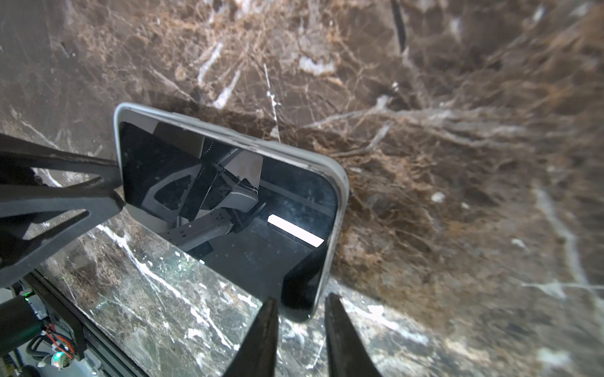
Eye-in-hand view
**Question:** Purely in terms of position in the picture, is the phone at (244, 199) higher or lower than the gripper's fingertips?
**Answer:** In the picture, the phone at (244, 199) appears higher than the gripper's fingertips.

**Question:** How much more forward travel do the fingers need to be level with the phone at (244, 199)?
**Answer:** 2.6 centimetres ahead.

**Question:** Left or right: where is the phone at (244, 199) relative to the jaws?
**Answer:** Confirmed: left.

